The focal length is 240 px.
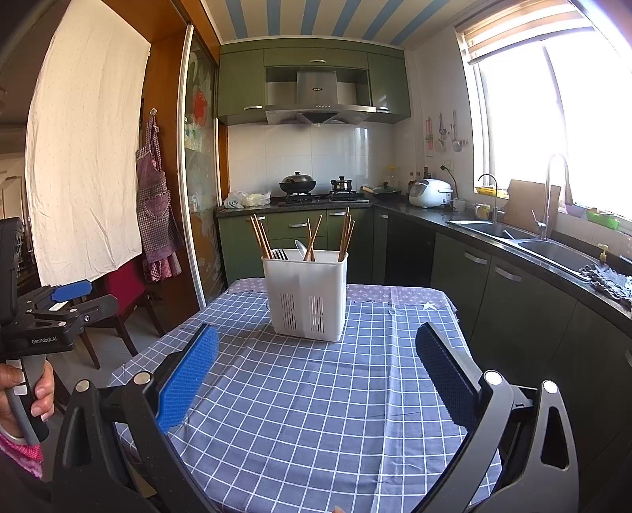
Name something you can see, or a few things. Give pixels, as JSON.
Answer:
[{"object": "spoon", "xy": [301, 247]}, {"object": "fork", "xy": [281, 255]}]

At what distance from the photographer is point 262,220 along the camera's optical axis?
1877 mm

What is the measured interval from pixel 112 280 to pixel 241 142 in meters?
1.76

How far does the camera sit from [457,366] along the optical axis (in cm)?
7.2

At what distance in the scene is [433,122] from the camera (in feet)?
5.47

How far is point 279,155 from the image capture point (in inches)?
87.53

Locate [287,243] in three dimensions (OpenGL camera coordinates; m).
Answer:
(-0.214, 0.136, -1.962)

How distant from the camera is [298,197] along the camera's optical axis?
2.08m

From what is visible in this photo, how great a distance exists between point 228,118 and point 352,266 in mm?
1737

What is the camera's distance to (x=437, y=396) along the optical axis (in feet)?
0.92

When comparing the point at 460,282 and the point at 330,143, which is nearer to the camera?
the point at 460,282

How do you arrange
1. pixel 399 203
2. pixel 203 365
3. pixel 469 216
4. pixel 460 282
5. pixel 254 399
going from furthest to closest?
1. pixel 399 203
2. pixel 469 216
3. pixel 460 282
4. pixel 254 399
5. pixel 203 365

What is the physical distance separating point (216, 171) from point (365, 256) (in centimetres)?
149.6

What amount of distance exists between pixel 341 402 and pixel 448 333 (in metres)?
0.26

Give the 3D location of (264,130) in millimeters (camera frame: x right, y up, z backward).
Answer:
(-484, 1281, -2129)

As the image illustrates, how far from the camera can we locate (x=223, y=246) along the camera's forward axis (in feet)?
6.22

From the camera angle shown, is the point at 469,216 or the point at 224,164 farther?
the point at 224,164

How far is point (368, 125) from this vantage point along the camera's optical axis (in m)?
2.24
